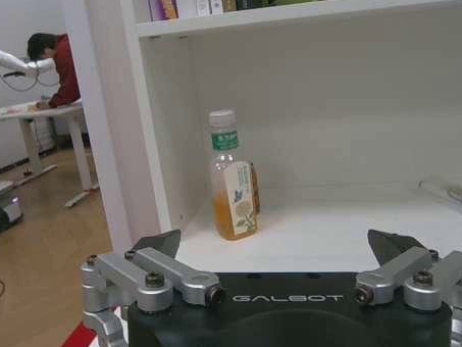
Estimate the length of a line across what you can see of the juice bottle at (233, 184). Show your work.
True span ≈ 20.2 cm
Edge pixels: (226, 110), (239, 237)
Span in the image = √((239 − 226)² + (237 − 110)²) = 128 px
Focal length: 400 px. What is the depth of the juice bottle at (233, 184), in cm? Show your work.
Depth = focal length × true span / span in the image = 400 × 20.2 / 128 = 63.1 cm
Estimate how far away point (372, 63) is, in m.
0.76
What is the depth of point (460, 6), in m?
0.70
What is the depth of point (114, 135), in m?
0.89
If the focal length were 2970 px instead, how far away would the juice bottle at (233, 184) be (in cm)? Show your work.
Depth = focal length × true span / span in the image = 2970 × 20.2 / 128 = 468.7 cm
